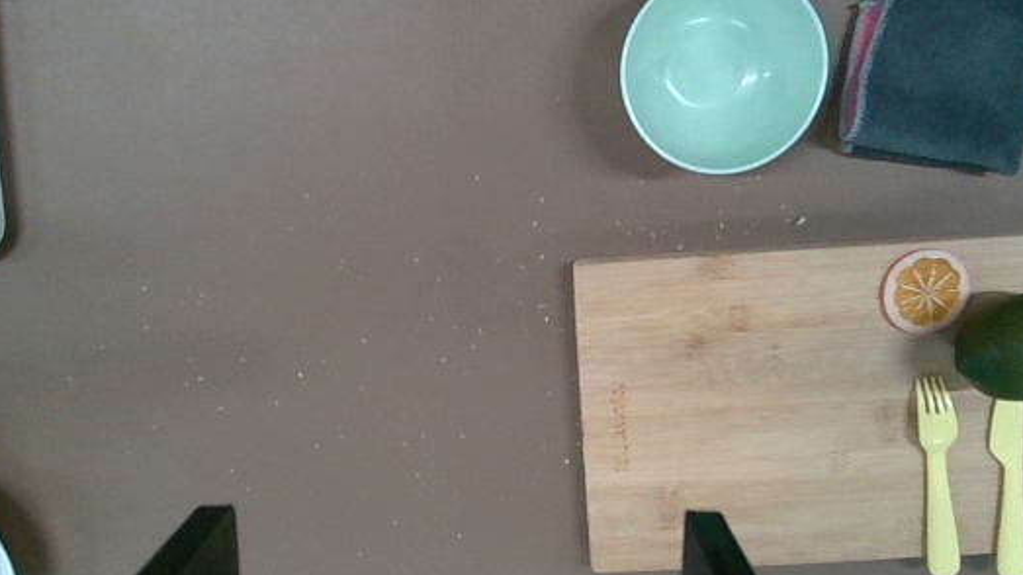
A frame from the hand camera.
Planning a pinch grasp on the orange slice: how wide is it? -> roughly 6 cm
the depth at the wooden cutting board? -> roughly 52 cm
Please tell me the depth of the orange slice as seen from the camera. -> roughly 50 cm
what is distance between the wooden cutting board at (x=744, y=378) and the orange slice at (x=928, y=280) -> roughly 14 cm
